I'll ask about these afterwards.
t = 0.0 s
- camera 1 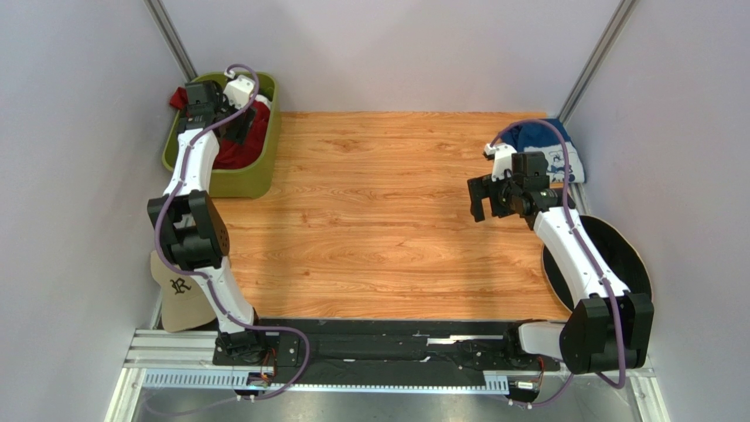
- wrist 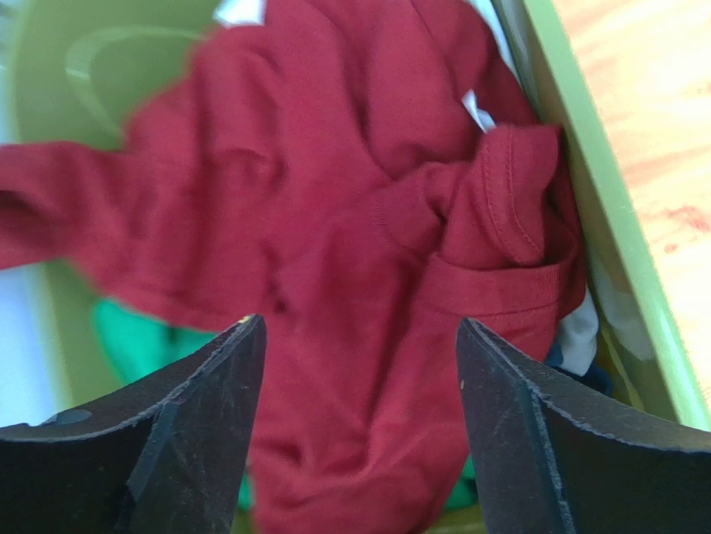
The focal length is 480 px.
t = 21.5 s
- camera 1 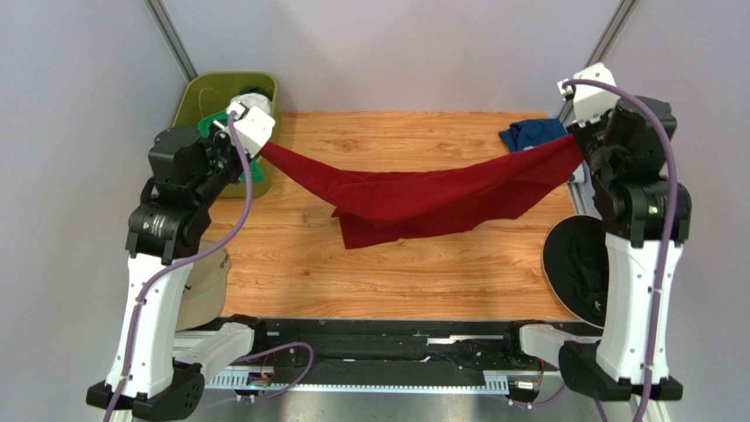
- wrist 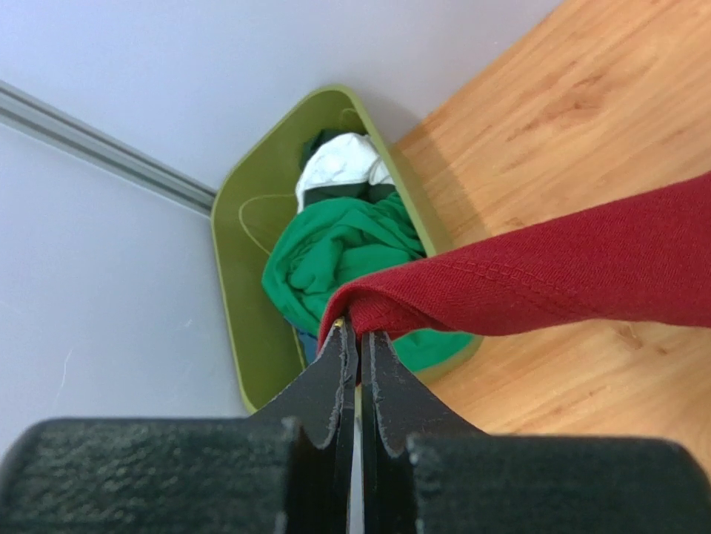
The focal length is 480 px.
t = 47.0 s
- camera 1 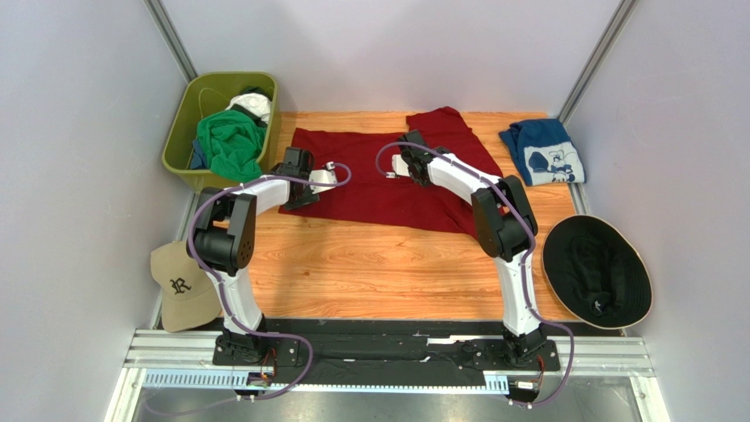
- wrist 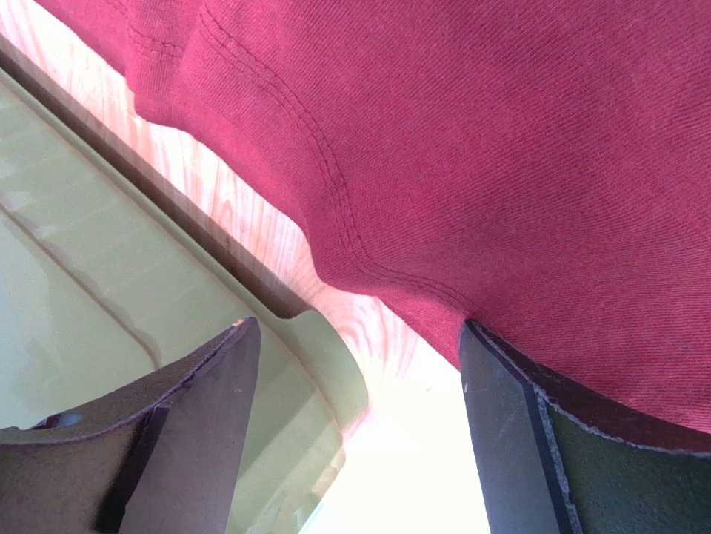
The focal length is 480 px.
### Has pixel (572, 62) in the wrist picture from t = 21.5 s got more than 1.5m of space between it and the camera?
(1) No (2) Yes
(1) No

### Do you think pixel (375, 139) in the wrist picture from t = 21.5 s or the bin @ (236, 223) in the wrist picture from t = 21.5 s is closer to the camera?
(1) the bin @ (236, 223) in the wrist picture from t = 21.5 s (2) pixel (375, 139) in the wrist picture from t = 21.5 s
(2) pixel (375, 139) in the wrist picture from t = 21.5 s

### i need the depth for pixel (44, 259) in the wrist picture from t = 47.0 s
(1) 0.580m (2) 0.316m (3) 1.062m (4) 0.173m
(4) 0.173m

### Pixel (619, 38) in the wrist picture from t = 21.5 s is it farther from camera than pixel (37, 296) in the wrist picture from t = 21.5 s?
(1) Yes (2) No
(1) Yes

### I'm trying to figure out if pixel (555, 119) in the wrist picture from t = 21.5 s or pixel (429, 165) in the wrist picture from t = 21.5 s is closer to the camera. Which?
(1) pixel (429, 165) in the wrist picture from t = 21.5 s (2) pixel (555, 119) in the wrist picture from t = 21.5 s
(2) pixel (555, 119) in the wrist picture from t = 21.5 s

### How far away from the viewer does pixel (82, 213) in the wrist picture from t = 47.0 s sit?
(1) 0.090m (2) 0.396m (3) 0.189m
(3) 0.189m

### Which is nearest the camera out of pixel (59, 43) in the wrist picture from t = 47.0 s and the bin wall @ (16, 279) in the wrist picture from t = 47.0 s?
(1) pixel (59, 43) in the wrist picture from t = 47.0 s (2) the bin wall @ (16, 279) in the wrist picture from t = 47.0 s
(2) the bin wall @ (16, 279) in the wrist picture from t = 47.0 s

